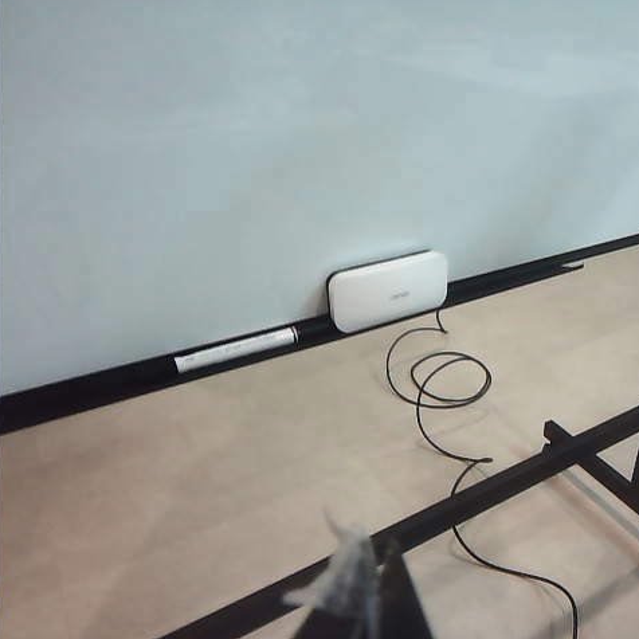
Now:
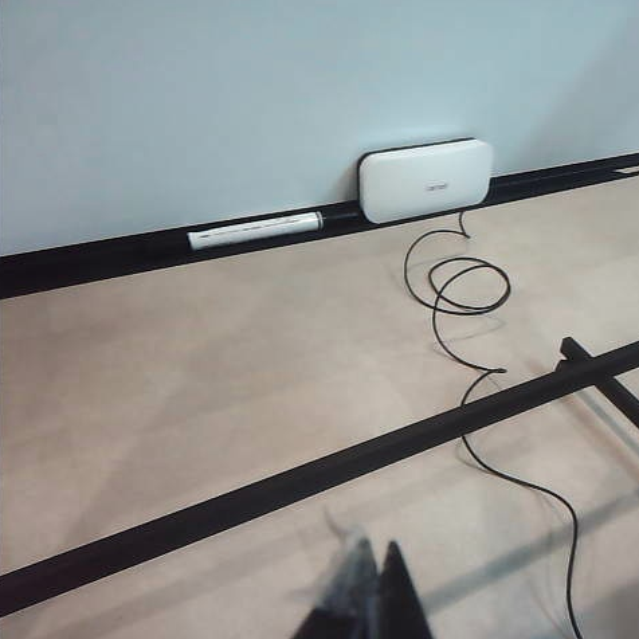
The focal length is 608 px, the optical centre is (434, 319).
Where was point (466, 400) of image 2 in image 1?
[455, 491]
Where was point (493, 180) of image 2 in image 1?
[450, 284]
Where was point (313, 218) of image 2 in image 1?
[288, 333]
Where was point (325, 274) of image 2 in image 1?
[309, 381]
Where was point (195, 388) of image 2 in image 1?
[184, 508]
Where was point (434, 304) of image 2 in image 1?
[417, 400]
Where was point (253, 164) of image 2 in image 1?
[231, 291]
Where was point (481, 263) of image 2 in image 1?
[460, 356]
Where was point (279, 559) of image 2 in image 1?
out of view
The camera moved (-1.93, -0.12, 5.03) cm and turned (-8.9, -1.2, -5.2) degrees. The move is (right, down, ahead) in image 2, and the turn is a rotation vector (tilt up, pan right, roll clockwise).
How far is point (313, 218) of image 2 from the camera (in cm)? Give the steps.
Match in image 1: (288, 333)
Lens distortion: small
Corrected for the turn = (288, 333) rotated by (8.9, 1.2, 5.2) degrees = (304, 226)
Parallax in x = 304 - 313 = -9 px, too small to triangulate
Depth by eye ≈ 52.0 cm
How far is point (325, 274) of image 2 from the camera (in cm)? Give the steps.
Match in image 1: (309, 381)
Lens distortion: small
Corrected for the turn = (309, 381) rotated by (8.9, 1.2, 5.2) degrees = (322, 275)
Parallax in x = 322 - 325 = -3 px, too small to triangulate
Depth by eye ≈ 164.3 cm
